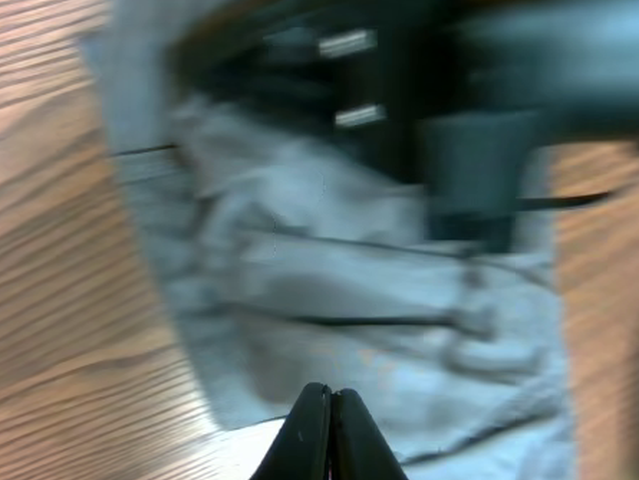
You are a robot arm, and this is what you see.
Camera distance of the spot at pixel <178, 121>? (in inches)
Roughly 8.7 in.
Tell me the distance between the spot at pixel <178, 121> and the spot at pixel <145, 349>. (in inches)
Roughly 4.7 in.
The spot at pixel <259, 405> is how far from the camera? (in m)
Roughly 0.272 m.
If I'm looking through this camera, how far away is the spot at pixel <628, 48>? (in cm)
Roughly 9.9 cm.
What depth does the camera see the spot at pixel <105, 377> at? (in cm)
Roughly 24.6 cm.
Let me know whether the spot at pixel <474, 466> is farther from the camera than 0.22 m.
Yes.
